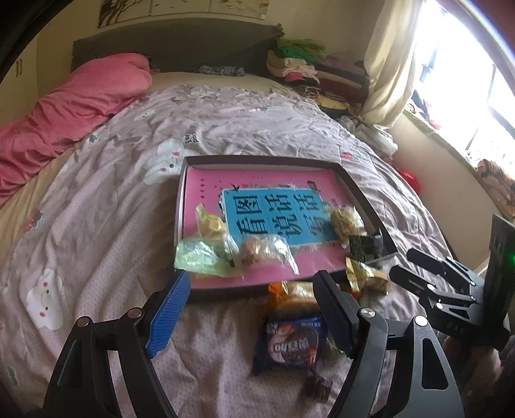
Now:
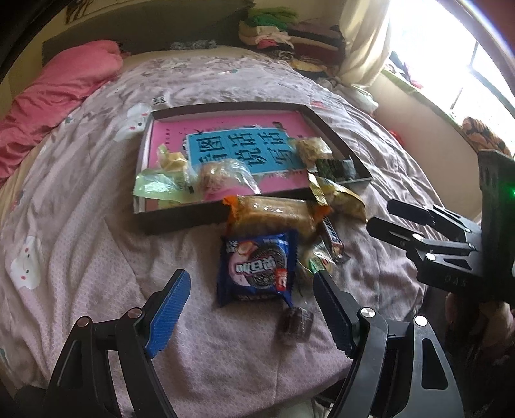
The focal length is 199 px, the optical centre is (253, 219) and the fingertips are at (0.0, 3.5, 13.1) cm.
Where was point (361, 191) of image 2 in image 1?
[385, 263]
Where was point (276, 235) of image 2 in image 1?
[312, 318]
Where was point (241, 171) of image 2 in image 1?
[283, 251]
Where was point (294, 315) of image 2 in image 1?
[317, 383]
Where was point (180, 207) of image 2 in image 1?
[223, 288]
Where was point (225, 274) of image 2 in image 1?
[264, 351]
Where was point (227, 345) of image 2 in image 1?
[258, 405]
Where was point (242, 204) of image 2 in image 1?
[285, 290]
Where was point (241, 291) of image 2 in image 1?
[276, 365]
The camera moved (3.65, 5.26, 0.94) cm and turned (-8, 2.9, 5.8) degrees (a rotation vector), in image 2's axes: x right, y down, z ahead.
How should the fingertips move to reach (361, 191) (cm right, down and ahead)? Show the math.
Same point in image 1: (385, 263)
Lens distortion: too large to triangulate
Estimated depth ≈ 25.8 cm
Right of the camera ≈ 15.8 cm
Down from the camera ≈ -4.2 cm
From the fingertips = (right, down, depth) - fingertips = (15.8, -4.2, 25.8) - (0.0, 3.5, 13.1) = (15.8, -7.7, 12.7) cm
Between the fingers? no
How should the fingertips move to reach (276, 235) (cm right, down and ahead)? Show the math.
Same point in image 1: (312, 318)
Lens distortion: too large to triangulate
Estimated depth ≈ 17.7 cm
Right of the camera = (x - centre x) × depth / focal length = (276 - 253) × 17.7 / 199 = 2.0 cm
Down from the camera = (y - centre y) × depth / focal length = (235 - 219) × 17.7 / 199 = 1.4 cm
From the fingertips = (right, down, depth) - fingertips = (2.0, 1.4, 17.7) - (0.0, 3.5, 13.1) = (2.0, -2.1, 4.6) cm
Between the fingers? no
